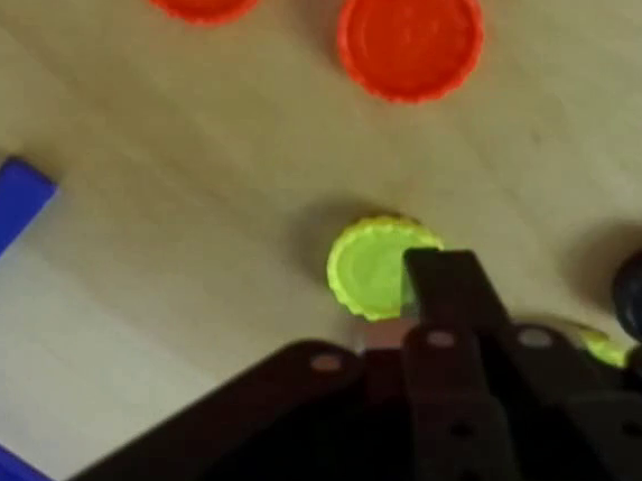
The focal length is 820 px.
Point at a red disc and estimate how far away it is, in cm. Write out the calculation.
Pixel: (409, 27)
Edges: (338, 32), (482, 32)
Apparent span = 482 - 338 = 144 px
Actual span ≈ 3.1 cm
Depth = focal length * actual span / apparent span = 820 * 3.1 / 144 = 17.7 cm
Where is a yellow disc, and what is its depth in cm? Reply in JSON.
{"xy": [364, 260], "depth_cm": 21.3}
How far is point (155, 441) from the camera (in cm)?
10.3
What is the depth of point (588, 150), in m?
0.19
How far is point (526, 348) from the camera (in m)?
0.12
